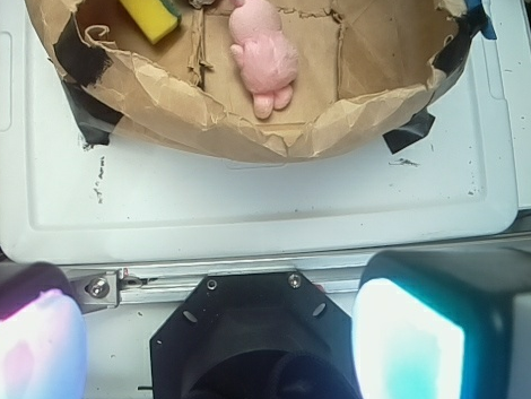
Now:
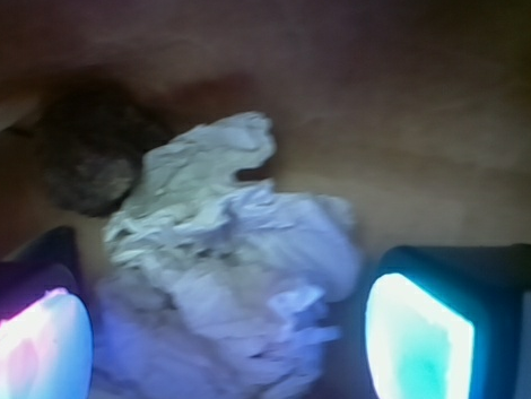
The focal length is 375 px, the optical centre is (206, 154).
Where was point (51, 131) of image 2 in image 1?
out of view
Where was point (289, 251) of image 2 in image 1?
out of view
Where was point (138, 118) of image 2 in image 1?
out of view
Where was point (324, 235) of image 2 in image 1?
out of view
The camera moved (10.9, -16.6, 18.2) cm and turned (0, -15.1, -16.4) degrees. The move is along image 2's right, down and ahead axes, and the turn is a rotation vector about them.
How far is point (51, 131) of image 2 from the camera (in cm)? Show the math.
Match in image 1: out of view, so can't triangulate
Depth: about 9.9 cm
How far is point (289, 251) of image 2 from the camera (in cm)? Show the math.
Match in image 1: out of view, so can't triangulate
Depth: about 7.0 cm
